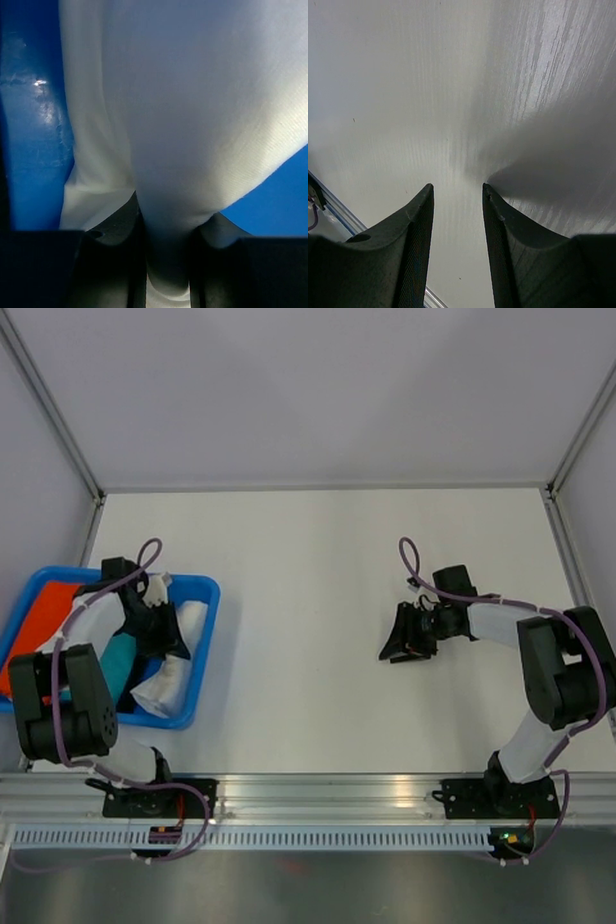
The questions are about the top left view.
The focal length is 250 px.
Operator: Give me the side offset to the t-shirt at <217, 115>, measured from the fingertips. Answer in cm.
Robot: 1.6 cm right.
